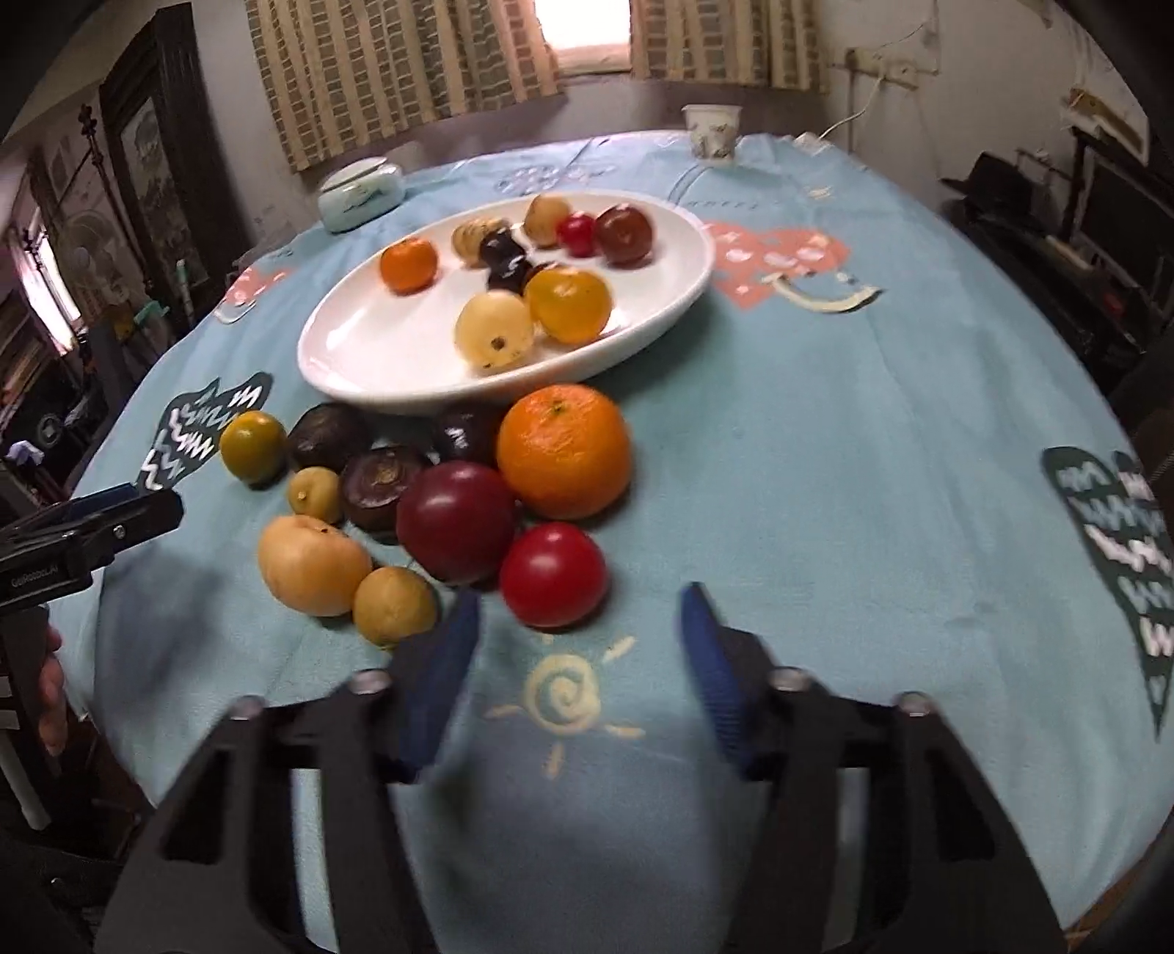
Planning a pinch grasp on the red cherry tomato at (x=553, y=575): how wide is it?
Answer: The red cherry tomato at (x=553, y=575) has a width of 1.2 inches.
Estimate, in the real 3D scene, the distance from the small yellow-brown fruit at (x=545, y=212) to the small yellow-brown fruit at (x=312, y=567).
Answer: Measured point to point, the small yellow-brown fruit at (x=545, y=212) and the small yellow-brown fruit at (x=312, y=567) are 10.7 inches apart.
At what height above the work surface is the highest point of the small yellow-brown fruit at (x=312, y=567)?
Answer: The top of the small yellow-brown fruit at (x=312, y=567) is 1.4 inches above the work surface.
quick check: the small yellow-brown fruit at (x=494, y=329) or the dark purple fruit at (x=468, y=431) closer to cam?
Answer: Between the small yellow-brown fruit at (x=494, y=329) and the dark purple fruit at (x=468, y=431), the one that comes first in depth is the dark purple fruit.
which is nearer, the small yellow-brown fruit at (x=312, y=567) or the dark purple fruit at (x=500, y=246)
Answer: Weighing the small yellow-brown fruit at (x=312, y=567) against the dark purple fruit at (x=500, y=246) for camera distance, the nearer is the small yellow-brown fruit.
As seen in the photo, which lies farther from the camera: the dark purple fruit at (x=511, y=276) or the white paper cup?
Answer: Of the dark purple fruit at (x=511, y=276) and the white paper cup, the more remote from the camera is the white paper cup.
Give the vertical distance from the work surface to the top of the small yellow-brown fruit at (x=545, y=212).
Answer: The top of the small yellow-brown fruit at (x=545, y=212) is 1.6 inches above the work surface.
